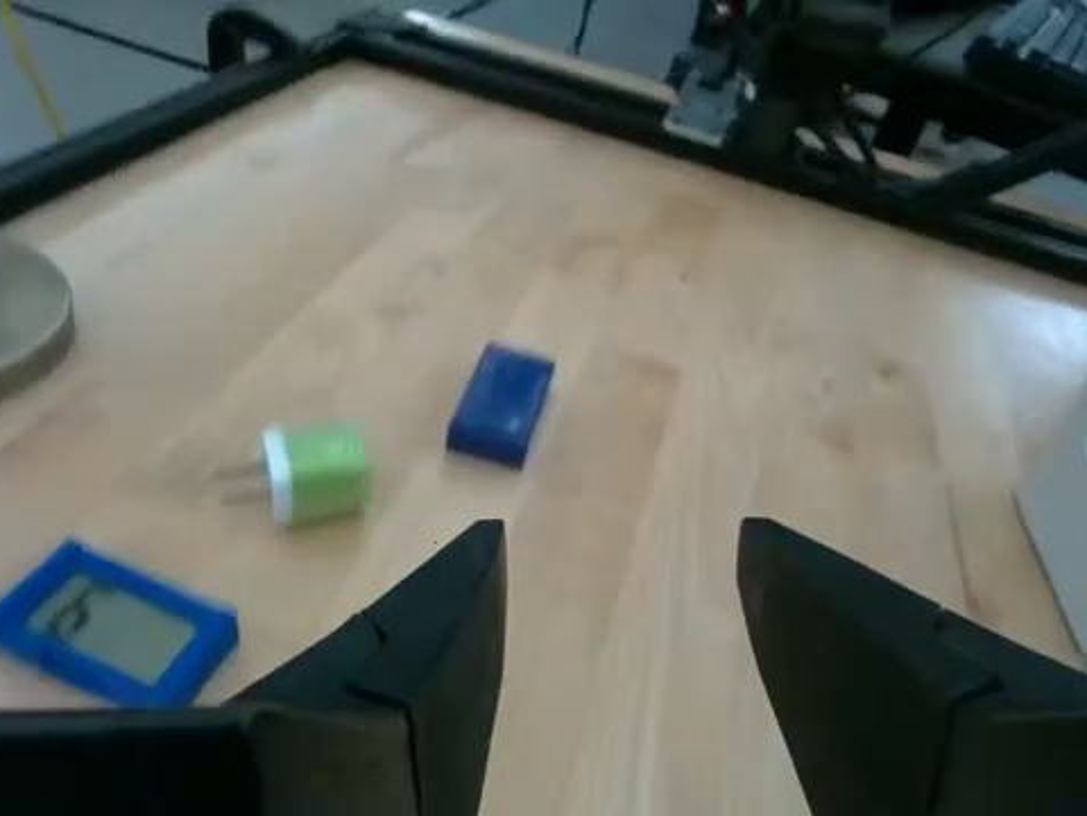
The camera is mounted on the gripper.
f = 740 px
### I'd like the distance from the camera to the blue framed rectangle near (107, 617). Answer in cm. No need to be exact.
About 22 centimeters from the camera.

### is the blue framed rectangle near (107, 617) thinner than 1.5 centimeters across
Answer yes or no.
No.

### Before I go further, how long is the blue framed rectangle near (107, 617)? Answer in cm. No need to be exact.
7 centimeters end to end.

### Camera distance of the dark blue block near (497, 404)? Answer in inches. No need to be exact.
Its depth is about 13 inches.

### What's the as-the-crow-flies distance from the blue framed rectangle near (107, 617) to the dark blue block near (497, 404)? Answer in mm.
~162 millimeters

